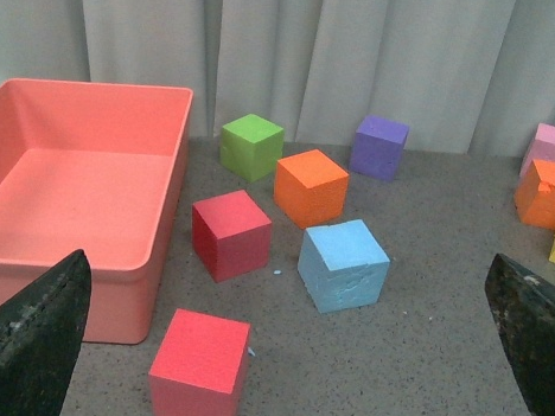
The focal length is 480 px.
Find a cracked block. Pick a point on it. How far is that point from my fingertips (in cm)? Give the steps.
Where the fingertips would meet: pixel (289, 268), depth ≈ 10.2 cm
Cracked block: pixel (343, 264), depth ≈ 42.2 cm
Forward = object depth − fingertip depth = 42.2 − 10.2 = 32.0 cm
Right of the fingertips ≈ 8.1 cm
Down from the fingertips ≈ 5.5 cm
Total distance = √(forward² + right² + down²) = √(32.0² + 8.1² + 5.5²) = 33.5 cm
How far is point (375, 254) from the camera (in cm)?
43.7
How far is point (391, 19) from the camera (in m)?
0.63
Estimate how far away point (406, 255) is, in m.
0.53
